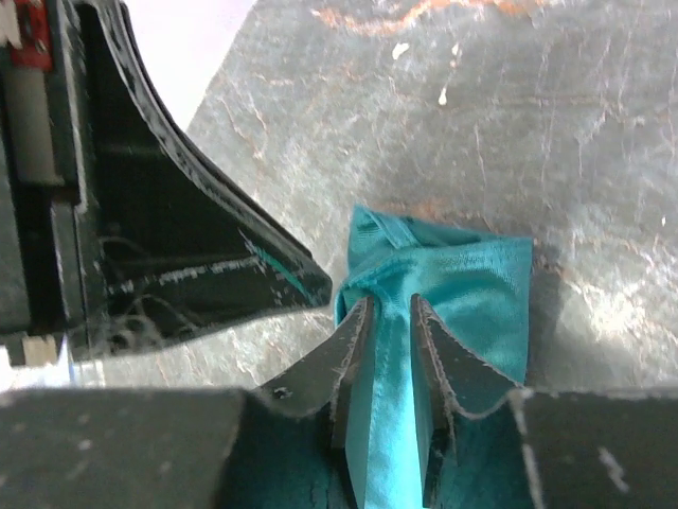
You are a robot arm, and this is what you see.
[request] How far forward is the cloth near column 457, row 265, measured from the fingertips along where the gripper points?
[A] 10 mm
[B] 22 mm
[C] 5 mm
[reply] B
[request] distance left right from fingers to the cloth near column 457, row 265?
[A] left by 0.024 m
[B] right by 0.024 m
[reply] B
